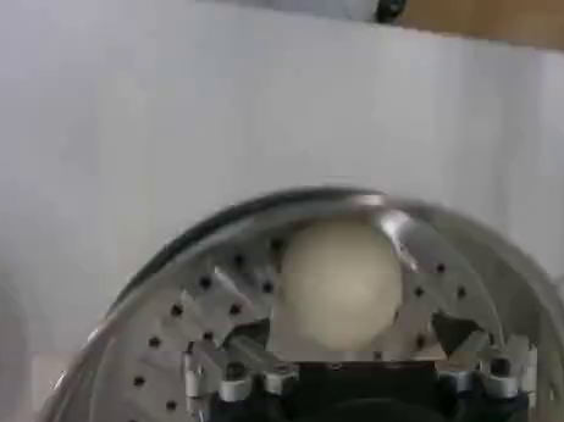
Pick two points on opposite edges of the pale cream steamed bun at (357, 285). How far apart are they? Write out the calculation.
Real span ≈ 6.7 cm
Edges: (282, 285), (401, 285)
Span in pixels = 401 − 282 = 119 px
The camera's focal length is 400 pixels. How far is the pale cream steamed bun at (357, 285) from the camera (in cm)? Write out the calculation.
Depth = focal length × real span ÷ span in pixels = 400 × 6.7 ÷ 119 = 22.5 cm
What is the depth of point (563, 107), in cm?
46.9
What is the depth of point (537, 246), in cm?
47.8
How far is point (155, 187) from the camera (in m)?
0.36
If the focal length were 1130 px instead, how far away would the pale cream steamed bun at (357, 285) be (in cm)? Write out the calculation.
Depth = focal length × real span ÷ span in pixels = 1130 × 6.7 ÷ 119 = 63.6 cm
